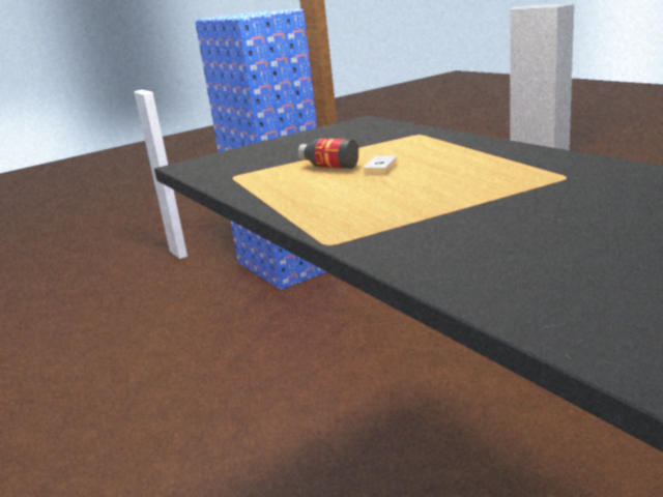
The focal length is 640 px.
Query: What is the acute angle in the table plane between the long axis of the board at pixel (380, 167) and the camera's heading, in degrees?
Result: 24 degrees
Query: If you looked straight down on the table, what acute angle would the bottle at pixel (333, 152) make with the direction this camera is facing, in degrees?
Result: 57 degrees
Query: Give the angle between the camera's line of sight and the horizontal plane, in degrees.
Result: 23 degrees
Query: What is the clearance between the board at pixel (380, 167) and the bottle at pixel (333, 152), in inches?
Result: 1.2 inches
